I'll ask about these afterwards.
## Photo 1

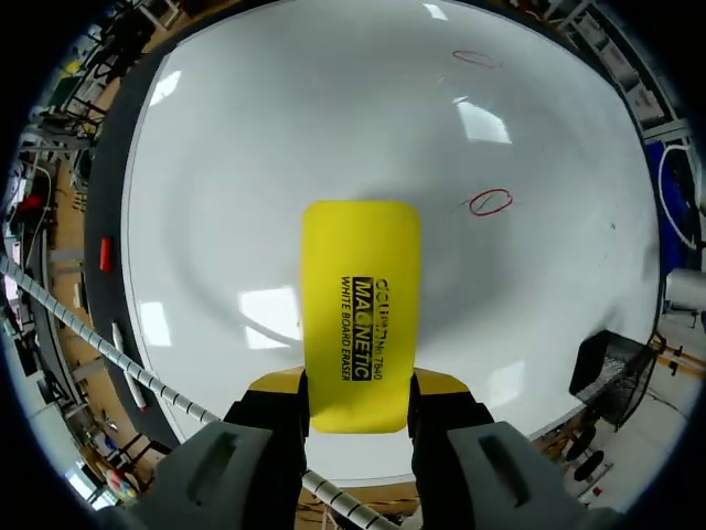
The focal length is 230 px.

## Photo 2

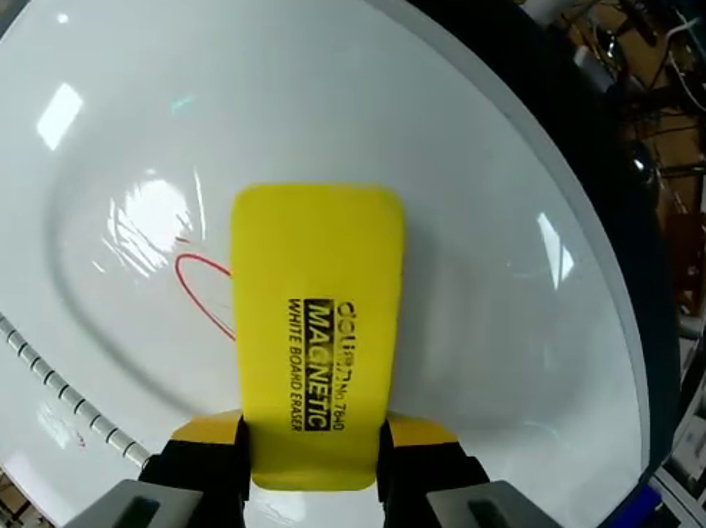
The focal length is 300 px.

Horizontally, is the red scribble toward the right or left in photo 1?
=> Right.
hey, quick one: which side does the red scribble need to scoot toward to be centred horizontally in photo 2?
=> Right.
